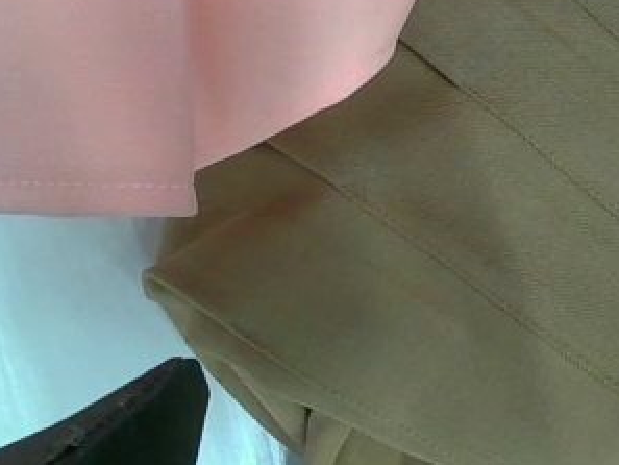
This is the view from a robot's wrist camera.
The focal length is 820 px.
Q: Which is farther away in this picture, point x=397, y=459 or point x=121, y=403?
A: I'd go with point x=397, y=459.
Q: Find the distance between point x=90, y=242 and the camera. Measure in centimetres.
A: Around 27.5 cm.
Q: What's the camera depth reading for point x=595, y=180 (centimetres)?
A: It's 21.7 cm away.
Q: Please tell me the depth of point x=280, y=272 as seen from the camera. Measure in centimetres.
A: 22.1 cm or so.
